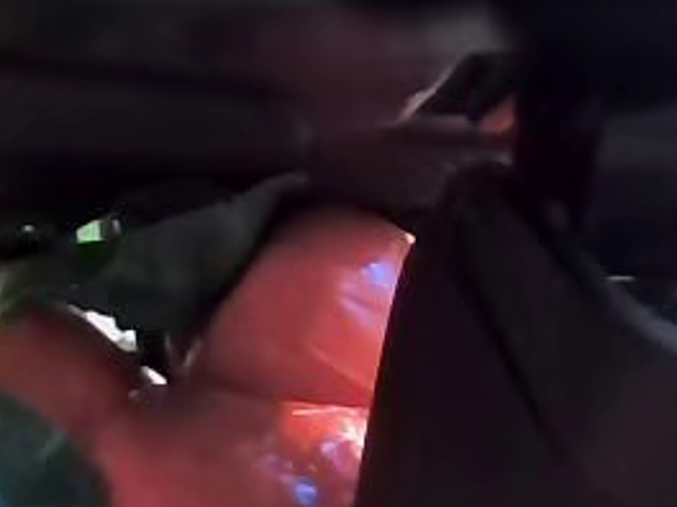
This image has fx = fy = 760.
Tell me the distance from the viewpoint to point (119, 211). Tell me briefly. 82 mm from the camera.
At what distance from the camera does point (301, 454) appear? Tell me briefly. Maybe 76 mm.
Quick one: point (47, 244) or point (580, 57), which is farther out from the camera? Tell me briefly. point (47, 244)
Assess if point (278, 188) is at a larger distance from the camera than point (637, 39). yes
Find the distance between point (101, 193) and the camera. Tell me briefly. Roughly 76 mm.
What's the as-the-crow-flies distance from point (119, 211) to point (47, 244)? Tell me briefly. Roughly 13 mm in a straight line.
